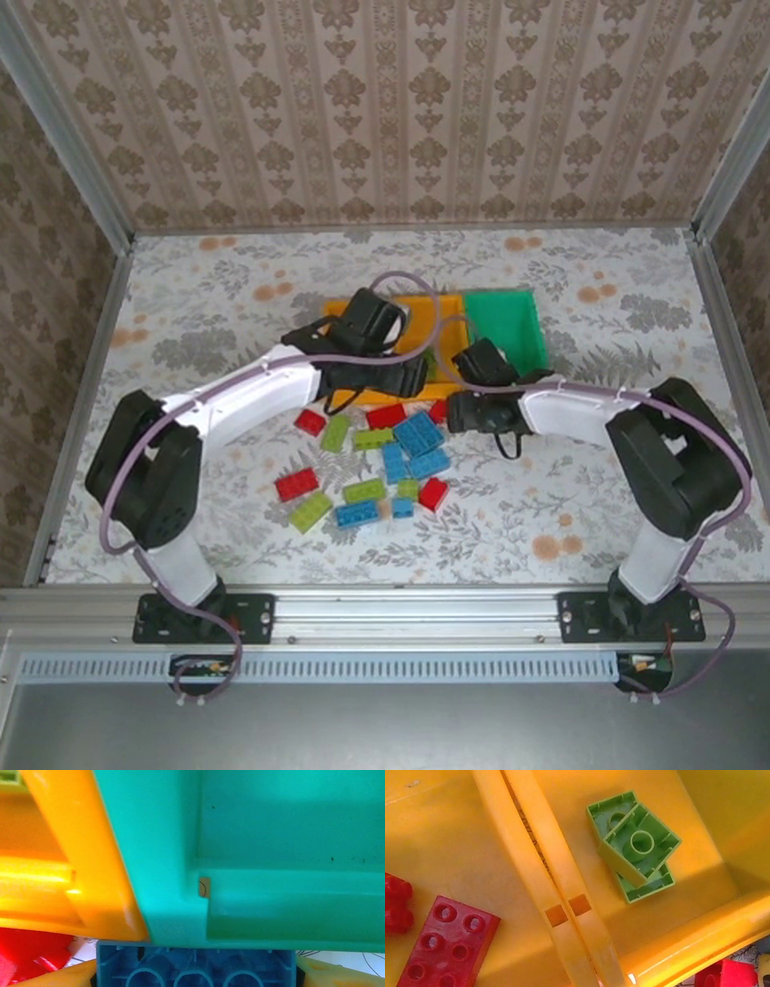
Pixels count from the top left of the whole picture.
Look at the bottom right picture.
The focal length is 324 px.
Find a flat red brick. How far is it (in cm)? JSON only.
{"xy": [443, 958], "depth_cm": 16.7}
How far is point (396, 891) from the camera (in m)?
0.169
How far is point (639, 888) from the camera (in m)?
0.189
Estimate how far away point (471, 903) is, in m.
0.190
